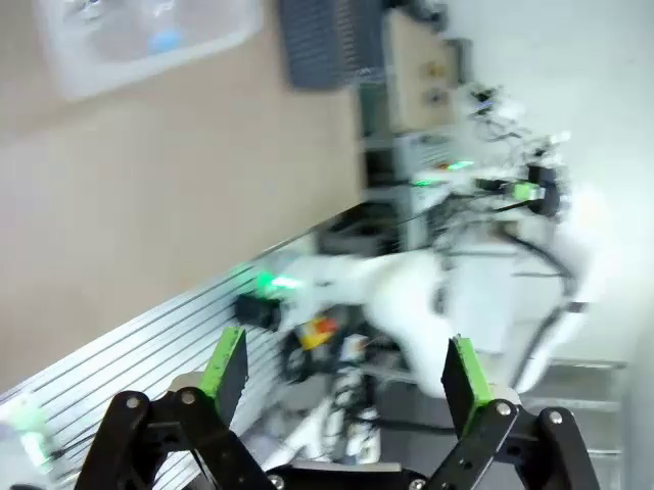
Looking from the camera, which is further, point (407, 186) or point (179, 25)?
point (407, 186)

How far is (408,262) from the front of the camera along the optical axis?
838 millimetres

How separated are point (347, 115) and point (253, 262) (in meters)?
0.458

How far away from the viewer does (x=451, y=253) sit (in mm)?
1920

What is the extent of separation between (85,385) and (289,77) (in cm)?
71.2

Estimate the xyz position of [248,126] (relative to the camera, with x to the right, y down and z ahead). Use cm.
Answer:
(-14.5, -23.1, 65.1)

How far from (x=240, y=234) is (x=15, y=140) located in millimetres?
421

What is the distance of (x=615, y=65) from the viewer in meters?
2.000

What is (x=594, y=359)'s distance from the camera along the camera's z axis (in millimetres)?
2933

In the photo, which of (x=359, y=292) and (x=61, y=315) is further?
(x=359, y=292)

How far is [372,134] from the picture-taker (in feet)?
6.117

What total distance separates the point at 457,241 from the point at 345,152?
119.2 centimetres

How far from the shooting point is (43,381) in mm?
453

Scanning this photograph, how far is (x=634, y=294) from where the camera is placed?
8.271 feet

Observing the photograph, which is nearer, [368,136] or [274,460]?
[274,460]

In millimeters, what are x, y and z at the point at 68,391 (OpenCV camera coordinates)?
(-445, 243, 495)

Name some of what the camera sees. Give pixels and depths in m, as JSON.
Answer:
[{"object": "basket", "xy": [328, 40], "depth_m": 0.742}, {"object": "bottle tub", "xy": [143, 40], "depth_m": 0.441}]

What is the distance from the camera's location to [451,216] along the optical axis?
77.51 inches
